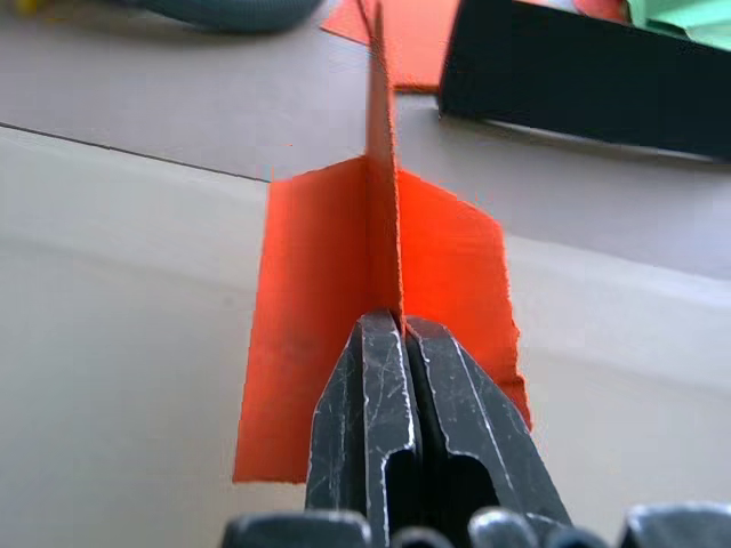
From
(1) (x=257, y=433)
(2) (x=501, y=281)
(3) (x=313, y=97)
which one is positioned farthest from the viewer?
(3) (x=313, y=97)

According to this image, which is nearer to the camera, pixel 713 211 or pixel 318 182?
pixel 318 182

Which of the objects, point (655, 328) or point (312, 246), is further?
point (655, 328)

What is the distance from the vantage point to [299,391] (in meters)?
0.099

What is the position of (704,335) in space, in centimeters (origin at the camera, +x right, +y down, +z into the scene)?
(12.4, 2.4, 16.1)

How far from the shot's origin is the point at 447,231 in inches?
5.05

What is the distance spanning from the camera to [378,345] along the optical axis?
0.076 meters

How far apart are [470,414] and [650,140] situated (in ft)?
0.568

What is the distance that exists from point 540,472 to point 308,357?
0.060 m

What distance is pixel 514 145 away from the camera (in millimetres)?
188

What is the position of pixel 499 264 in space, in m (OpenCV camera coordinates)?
(0.038, -0.002, 0.126)

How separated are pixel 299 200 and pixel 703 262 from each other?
0.525ft

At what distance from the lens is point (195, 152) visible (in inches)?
6.42

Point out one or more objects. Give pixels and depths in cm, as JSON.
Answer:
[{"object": "paper airplane", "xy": [322, 274], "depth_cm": 11.9}]

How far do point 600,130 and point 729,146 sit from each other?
52 millimetres

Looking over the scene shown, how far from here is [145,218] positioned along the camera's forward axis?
0.476ft

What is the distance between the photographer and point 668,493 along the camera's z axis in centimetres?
12.8

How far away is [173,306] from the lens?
13.0cm
